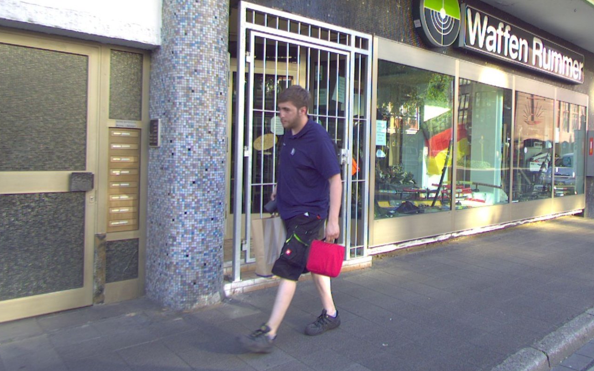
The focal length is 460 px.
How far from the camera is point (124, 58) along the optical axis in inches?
167

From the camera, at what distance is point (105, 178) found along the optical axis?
427 centimetres

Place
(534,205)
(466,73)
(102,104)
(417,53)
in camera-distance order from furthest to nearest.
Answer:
(534,205), (466,73), (417,53), (102,104)

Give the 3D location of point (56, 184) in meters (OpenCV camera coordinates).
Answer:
(-1.96, -0.01, 4.05)

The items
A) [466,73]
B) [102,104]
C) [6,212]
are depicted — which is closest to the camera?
[6,212]

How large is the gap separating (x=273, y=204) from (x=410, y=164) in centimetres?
465

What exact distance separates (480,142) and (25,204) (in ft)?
22.3

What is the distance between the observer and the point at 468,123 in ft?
27.4

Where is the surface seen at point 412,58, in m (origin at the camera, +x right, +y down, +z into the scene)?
(1.51, -1.60, 5.82)

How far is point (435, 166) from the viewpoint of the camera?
7652 mm

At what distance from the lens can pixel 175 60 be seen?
4.00 meters

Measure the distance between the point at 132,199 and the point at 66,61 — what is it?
1251 millimetres

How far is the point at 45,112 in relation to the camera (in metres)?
3.93

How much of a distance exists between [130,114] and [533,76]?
6.95 meters

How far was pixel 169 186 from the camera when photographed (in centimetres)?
412

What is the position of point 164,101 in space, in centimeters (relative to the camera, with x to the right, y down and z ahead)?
(-113, -71, 415)

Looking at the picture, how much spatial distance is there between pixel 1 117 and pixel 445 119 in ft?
20.7

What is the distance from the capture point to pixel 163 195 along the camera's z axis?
4210 millimetres

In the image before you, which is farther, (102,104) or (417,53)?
(417,53)

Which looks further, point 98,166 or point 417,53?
point 417,53

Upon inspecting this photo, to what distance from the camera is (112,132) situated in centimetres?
428

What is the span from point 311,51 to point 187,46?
227cm

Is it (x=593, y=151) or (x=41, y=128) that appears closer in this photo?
(x=41, y=128)
